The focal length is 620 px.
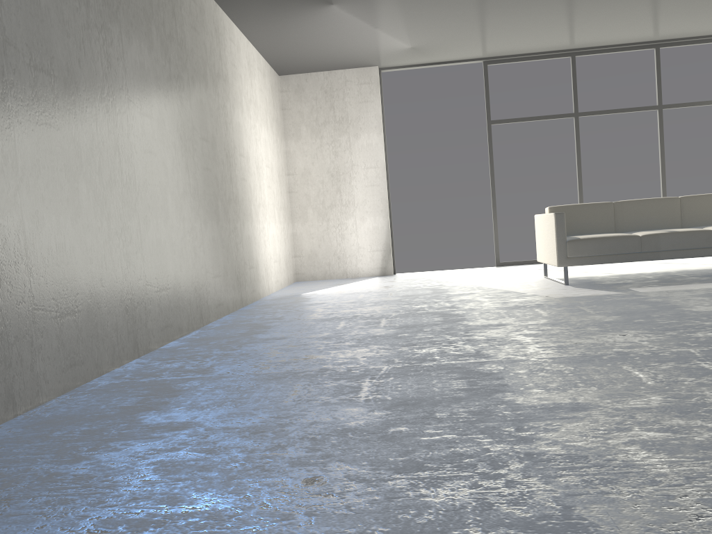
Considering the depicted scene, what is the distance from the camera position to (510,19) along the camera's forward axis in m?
5.98

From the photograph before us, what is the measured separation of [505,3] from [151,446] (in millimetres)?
5123

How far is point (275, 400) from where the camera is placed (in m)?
2.14

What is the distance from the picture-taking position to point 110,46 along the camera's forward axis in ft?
10.2

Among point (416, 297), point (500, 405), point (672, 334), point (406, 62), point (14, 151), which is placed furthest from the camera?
point (406, 62)

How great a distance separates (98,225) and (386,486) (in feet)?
6.79

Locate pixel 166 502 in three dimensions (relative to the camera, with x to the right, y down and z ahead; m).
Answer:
(-0.42, 0.52, 1.36)

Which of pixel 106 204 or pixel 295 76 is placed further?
pixel 295 76

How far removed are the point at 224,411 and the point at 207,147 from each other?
290cm

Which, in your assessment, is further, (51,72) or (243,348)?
(243,348)

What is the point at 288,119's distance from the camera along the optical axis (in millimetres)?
7458

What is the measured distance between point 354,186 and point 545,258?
279 centimetres

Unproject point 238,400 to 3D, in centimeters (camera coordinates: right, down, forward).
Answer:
(-41, 47, 217)

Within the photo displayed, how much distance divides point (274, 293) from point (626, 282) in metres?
3.29

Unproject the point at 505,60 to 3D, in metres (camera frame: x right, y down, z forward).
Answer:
(1.78, -2.46, 7.36)

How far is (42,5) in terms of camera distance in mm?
2523

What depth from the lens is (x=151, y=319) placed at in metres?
3.35

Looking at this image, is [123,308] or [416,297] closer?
[123,308]

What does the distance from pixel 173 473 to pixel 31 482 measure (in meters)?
0.36

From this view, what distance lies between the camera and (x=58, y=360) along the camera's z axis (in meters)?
2.46

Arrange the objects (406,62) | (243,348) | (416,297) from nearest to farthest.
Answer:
(243,348), (416,297), (406,62)

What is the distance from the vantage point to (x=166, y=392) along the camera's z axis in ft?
7.80

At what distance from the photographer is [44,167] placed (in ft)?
8.06
